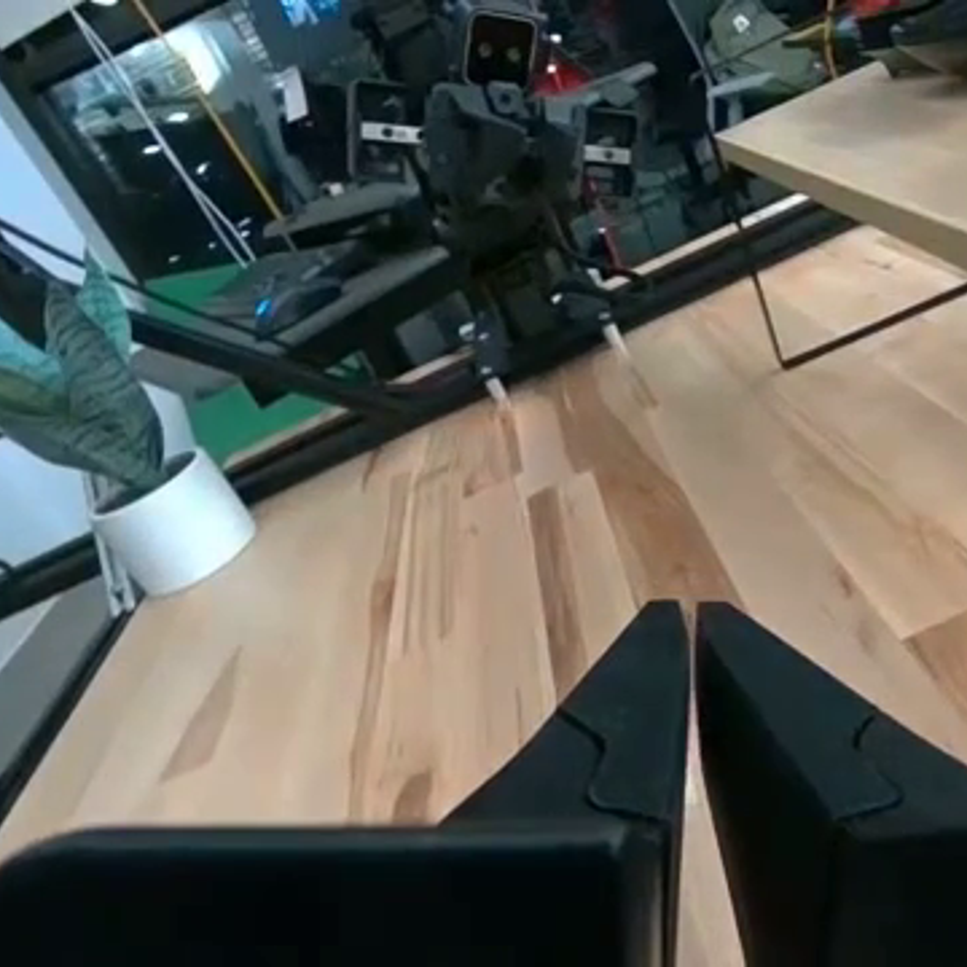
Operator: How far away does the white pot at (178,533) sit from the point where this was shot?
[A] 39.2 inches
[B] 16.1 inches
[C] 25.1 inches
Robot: C
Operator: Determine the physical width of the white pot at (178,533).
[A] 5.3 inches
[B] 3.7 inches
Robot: B
